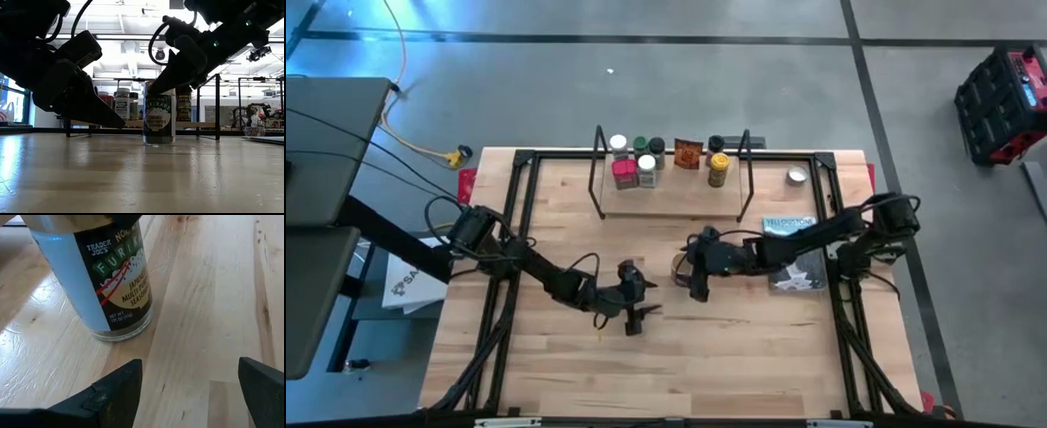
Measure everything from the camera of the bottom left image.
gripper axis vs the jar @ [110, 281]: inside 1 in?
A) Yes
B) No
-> B
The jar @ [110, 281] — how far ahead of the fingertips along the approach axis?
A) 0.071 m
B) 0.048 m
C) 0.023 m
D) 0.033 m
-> D
